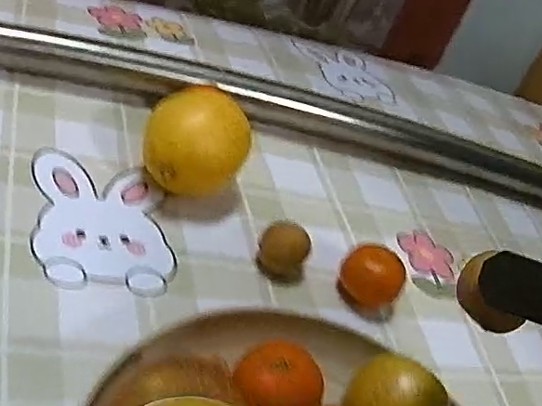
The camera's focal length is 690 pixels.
To push the small orange at (371, 275) toward the yellow lemon at (197, 140), which side of the small orange at (371, 275) does my hand go on, left or right, from the camera's view?

right

If the robot collected items in top-down order as shown in the photo, which of the small brown fruit at (283, 247) or the long metal pole at (104, 50) would be collected earlier?

the long metal pole

Suppose you stand behind the camera facing the same way. Which shoulder, left or right, is the small orange at (371, 275) farther from?

left

If the items were listed from top to bottom as they appear in the image, would the small orange at (371, 275) come before the long metal pole at (104, 50)?

no

Looking from the camera, where would a wedge on the small brown fruit at (283, 247) stop it from drifting sideways into the yellow lemon at (197, 140), left or right?

left

